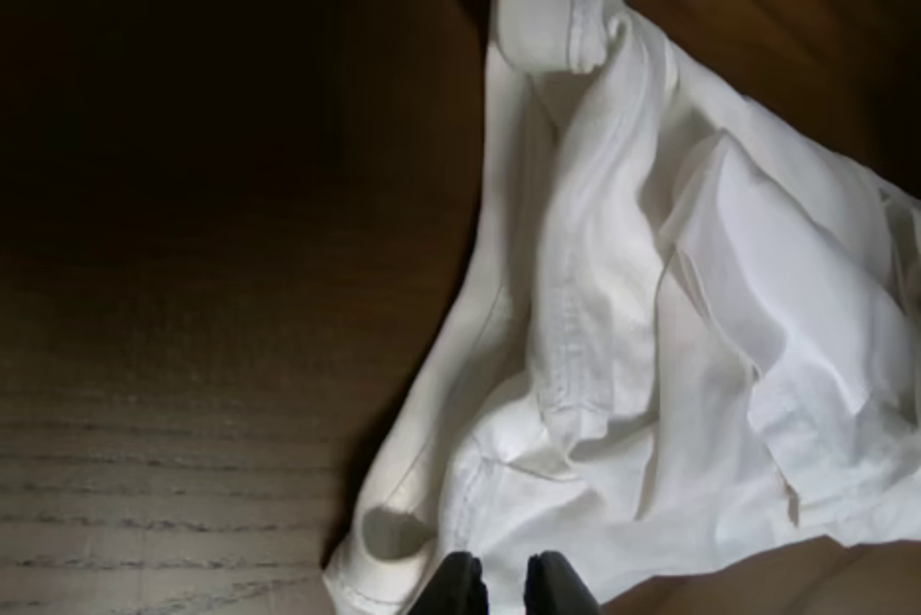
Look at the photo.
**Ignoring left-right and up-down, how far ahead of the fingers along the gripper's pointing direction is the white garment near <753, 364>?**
11.1 centimeters

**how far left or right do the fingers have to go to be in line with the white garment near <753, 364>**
Right 7.9 centimeters

